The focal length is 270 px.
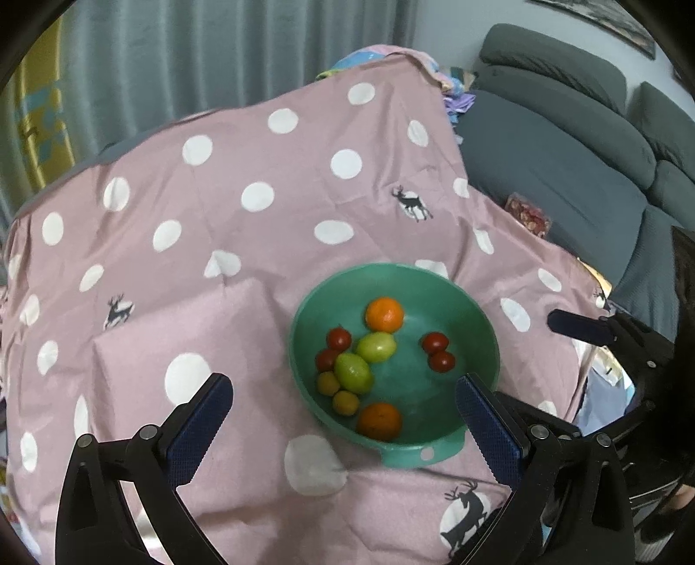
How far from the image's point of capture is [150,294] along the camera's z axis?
0.35 metres

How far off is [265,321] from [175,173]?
406mm

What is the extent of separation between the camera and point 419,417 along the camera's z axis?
0.844 feet

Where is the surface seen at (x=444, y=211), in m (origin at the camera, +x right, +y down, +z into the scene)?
(0.220, -0.189, 0.546)

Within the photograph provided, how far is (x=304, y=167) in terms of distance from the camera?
1.704ft

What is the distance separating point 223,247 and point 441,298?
0.35 m

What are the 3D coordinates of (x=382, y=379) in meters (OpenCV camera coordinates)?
(0.041, 0.092, 0.289)

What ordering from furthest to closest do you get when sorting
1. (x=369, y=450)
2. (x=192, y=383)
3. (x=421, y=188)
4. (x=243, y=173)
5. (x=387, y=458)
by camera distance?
(x=421, y=188) → (x=243, y=173) → (x=192, y=383) → (x=369, y=450) → (x=387, y=458)

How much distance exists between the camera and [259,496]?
19.7 cm

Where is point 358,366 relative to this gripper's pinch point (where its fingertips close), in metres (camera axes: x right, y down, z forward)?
(0.013, 0.034, 0.129)

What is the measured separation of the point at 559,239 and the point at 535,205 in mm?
101

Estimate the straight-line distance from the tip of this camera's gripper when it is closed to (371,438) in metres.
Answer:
0.14

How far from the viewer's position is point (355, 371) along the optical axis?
0.26 meters

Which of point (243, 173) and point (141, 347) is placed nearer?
point (141, 347)

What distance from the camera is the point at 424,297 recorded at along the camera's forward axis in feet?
1.04

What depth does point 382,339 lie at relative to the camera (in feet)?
0.95

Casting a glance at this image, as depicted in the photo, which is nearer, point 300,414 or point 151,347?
point 300,414

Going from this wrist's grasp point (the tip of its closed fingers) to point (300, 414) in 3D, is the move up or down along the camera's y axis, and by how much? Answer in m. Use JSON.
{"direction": "down", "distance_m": 0.076}

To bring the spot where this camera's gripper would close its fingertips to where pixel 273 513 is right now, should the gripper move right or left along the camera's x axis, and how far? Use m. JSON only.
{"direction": "left", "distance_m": 0.062}

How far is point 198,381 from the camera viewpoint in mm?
274

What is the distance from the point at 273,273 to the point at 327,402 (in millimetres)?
209

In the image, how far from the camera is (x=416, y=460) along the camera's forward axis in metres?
0.17

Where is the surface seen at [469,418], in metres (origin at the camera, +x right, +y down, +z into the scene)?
(0.051, 0.049, 0.092)

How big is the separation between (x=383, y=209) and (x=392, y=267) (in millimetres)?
252

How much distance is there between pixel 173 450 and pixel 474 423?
10.5 cm

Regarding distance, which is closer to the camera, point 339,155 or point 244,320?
point 244,320

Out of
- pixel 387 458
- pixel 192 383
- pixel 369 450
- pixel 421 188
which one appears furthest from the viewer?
pixel 421 188
